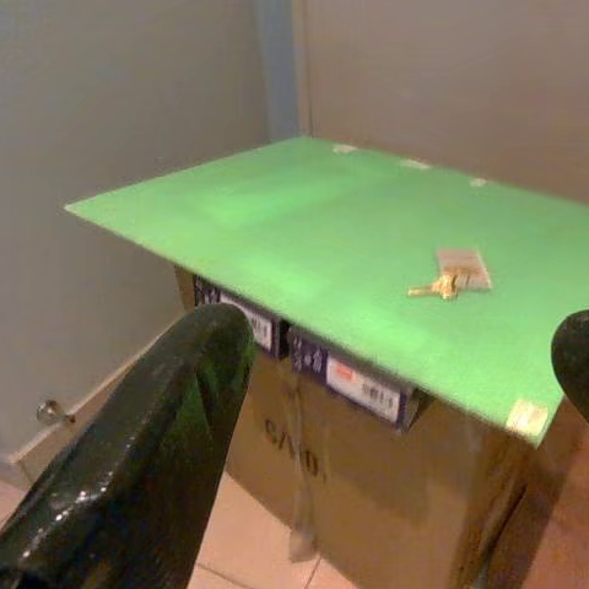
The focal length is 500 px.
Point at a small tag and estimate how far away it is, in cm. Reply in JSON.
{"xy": [527, 417], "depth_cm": 35.9}
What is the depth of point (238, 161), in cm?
80.4
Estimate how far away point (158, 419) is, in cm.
6.3
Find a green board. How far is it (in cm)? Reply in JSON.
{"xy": [319, 232], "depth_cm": 58.4}
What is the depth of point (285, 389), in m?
0.595
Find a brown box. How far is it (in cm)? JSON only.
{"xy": [408, 509], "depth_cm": 53.9}
